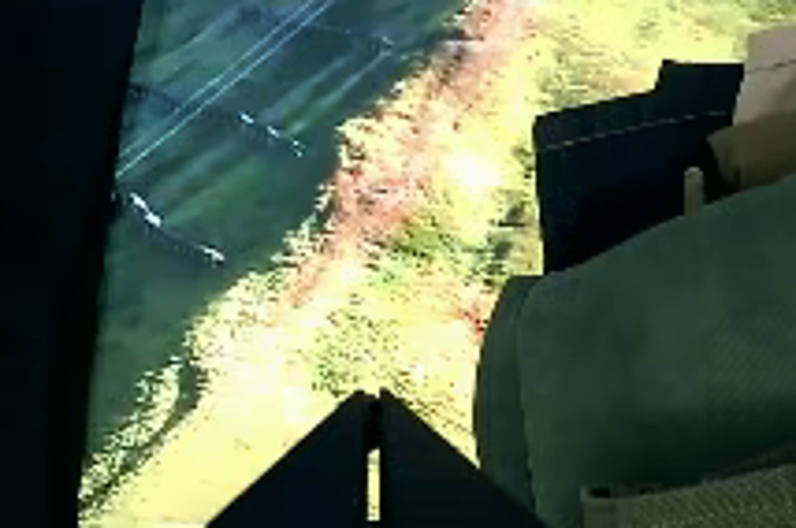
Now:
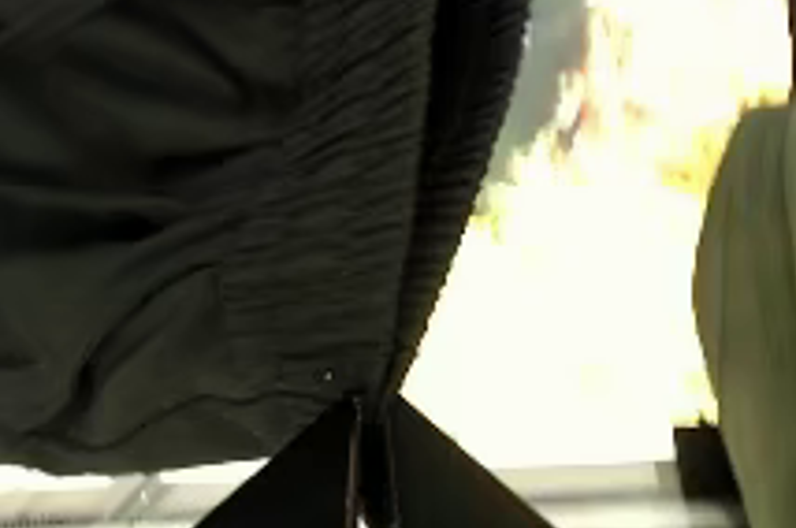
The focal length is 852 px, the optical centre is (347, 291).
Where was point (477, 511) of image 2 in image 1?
on the gripper
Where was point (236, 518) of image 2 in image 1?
on the gripper
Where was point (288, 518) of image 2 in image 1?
on the gripper
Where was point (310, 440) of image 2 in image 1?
on the gripper
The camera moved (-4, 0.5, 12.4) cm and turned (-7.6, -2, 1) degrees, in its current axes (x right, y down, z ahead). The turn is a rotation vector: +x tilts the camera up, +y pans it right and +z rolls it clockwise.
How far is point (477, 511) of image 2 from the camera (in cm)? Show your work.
In image 1: it moves with the camera, so can't triangulate
Estimated depth ≈ 11.4 cm
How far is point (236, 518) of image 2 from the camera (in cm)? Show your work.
In image 1: it moves with the camera, so can't triangulate
Estimated depth ≈ 11.1 cm
